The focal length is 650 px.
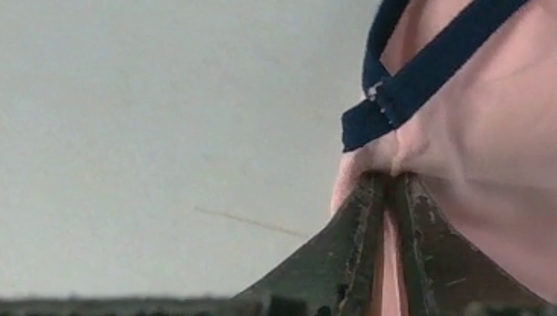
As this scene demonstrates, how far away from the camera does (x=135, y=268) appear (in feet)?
0.574

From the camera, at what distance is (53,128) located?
0.537 feet

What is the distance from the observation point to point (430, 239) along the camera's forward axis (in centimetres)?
10.0

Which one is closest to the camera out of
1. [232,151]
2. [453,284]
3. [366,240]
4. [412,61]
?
[453,284]

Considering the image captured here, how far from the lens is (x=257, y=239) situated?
167 mm

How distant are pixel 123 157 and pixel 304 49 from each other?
0.168ft

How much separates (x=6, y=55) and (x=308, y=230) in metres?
0.080

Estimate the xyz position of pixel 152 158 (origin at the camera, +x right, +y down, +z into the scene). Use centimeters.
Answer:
(-2.9, 0.0, 16.3)

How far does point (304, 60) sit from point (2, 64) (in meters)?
0.069

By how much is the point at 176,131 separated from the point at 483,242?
78mm

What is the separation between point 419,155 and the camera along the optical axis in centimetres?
14.7

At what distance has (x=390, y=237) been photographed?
5.32 inches

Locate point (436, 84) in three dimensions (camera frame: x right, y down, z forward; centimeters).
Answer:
(3.4, -1.6, 13.8)

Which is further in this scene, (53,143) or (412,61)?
(53,143)

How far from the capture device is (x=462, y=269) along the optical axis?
0.088m

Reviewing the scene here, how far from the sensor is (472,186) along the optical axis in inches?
5.87

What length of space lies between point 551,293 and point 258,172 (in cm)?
7.9

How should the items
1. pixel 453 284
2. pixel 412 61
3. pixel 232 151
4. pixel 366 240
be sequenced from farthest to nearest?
pixel 232 151 → pixel 412 61 → pixel 366 240 → pixel 453 284

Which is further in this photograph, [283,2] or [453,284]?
[283,2]

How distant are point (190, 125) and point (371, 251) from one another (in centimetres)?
6.9

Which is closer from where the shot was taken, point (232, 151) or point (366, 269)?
point (366, 269)

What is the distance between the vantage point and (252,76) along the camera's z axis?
151 millimetres

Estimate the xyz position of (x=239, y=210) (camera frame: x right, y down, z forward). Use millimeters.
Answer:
(-9, 13, 164)
